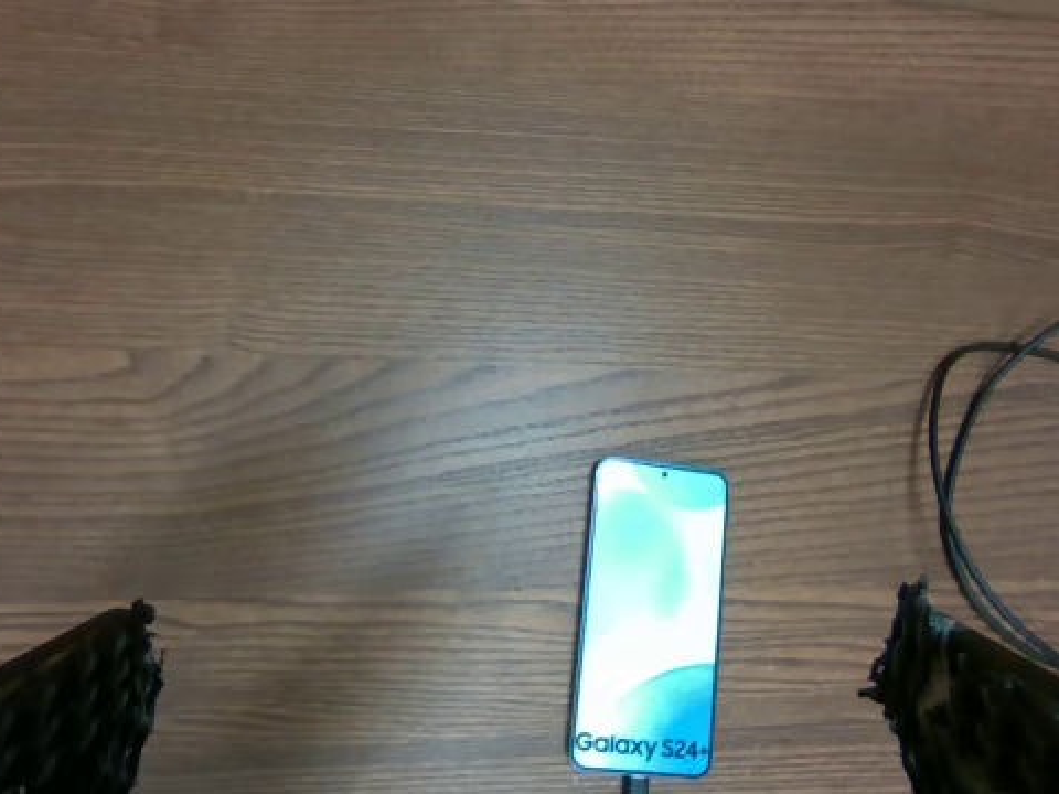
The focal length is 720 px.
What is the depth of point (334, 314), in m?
0.381
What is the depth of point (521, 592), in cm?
37.3
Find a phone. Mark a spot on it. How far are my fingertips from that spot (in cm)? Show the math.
Where the fingertips would meet: pixel (491, 652), depth ≈ 9.5 cm
Phone: pixel (660, 506), depth ≈ 38.3 cm
Forward = object depth - fingertip depth = 38.3 - 9.5 = 28.8 cm
Right of the fingertips ≈ 8.8 cm
Down from the fingertips ≈ 2.4 cm
Straight-line distance = √(forward² + right² + down²) = √(28.8² + 8.8² + 2.4²) = 30.2 cm
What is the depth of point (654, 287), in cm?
41.2
